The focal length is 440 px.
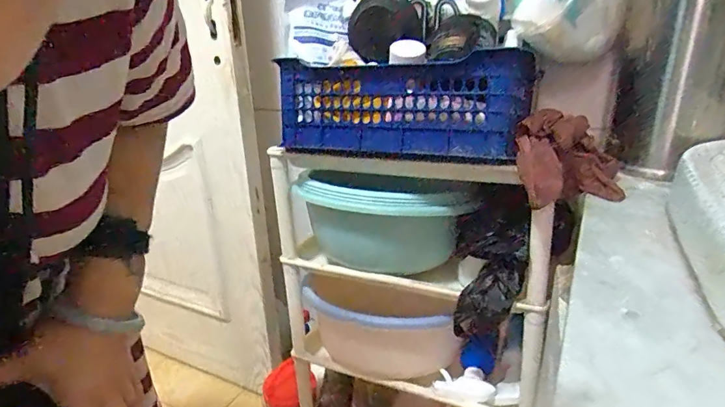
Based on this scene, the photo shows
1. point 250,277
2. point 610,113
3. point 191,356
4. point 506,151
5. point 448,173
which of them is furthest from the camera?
point 191,356

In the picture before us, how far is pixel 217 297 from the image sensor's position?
3.719 ft

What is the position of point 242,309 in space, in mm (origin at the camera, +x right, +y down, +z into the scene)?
(-297, 261, 1100)

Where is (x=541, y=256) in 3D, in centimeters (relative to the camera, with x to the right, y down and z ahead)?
(24.1, 7.1, 59.9)

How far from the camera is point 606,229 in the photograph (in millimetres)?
506

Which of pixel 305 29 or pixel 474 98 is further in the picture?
pixel 305 29

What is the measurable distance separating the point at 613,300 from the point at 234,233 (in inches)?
33.04

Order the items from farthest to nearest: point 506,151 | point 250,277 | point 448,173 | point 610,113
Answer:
point 250,277, point 610,113, point 448,173, point 506,151

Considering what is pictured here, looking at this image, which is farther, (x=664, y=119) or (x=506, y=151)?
(x=664, y=119)

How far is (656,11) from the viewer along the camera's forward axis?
618mm

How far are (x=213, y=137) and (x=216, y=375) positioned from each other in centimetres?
67.3

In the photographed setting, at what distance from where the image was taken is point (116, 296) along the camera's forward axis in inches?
15.01

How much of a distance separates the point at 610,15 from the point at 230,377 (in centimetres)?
118.6

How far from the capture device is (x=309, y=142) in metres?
0.678

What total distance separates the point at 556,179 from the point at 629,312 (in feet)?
0.709

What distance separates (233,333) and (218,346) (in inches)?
2.59

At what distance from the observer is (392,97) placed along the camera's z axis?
0.621 m

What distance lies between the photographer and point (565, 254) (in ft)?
1.881

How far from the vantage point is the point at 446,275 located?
751mm

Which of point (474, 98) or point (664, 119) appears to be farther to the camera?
point (664, 119)

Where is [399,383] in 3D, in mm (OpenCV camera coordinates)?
(64, 313, 772)

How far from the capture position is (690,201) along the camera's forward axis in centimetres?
48.6

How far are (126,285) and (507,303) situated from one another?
1.550ft
